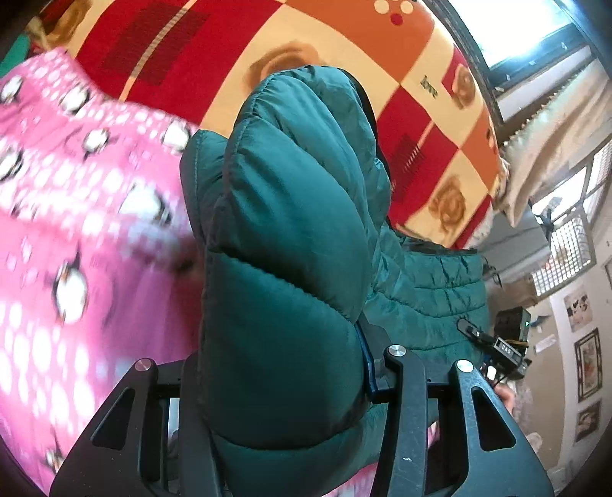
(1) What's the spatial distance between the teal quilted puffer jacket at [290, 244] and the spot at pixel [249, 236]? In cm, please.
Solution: 1.2 cm
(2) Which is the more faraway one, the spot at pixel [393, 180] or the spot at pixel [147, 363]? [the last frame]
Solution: The spot at pixel [393, 180]
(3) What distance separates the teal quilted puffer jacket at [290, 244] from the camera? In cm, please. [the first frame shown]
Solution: 6.8 cm
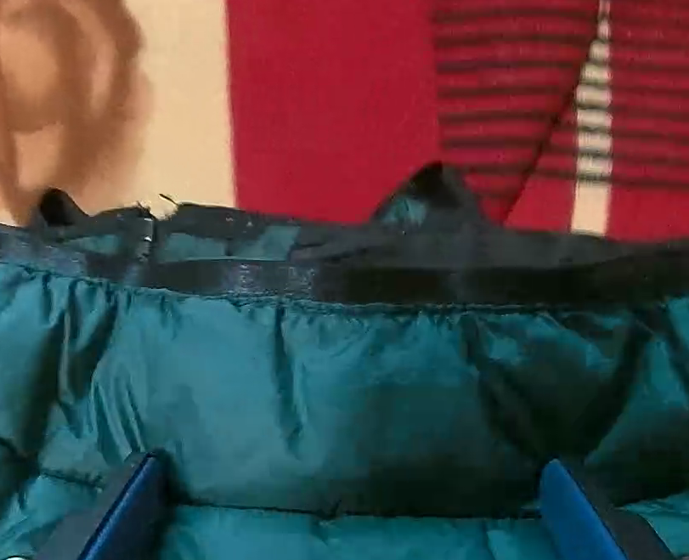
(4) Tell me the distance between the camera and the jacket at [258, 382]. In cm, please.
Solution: 11.1 cm
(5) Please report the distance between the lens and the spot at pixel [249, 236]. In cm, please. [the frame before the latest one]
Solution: 6.6 cm
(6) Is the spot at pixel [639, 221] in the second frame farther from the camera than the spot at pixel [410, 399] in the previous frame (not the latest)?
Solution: Yes
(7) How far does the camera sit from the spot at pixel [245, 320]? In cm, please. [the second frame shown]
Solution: 11.7 cm
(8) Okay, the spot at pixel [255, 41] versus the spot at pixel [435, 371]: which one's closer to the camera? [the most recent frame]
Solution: The spot at pixel [435, 371]
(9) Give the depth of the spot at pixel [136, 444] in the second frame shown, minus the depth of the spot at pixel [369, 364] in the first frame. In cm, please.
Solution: 3.5 cm
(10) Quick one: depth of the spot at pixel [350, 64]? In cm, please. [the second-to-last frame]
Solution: 30.3 cm
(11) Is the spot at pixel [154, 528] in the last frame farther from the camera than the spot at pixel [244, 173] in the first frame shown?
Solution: Yes
